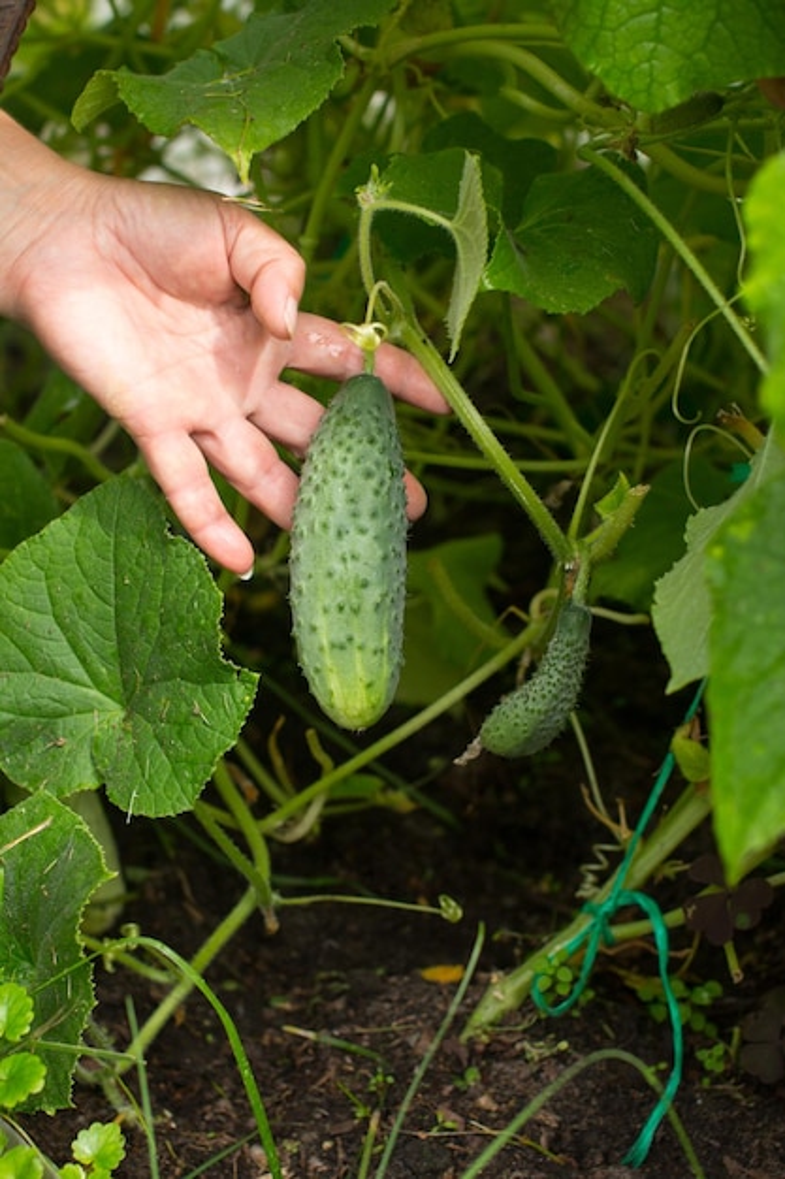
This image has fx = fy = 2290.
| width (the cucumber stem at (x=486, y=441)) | 0.7 centimeters. |
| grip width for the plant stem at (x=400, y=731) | 0.5 centimeters. |
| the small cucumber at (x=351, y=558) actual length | 10.1 centimeters. |
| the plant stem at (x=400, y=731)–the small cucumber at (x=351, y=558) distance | 11.6 centimeters. |
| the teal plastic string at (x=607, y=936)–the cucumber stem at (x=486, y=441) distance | 17.4 centimeters. |
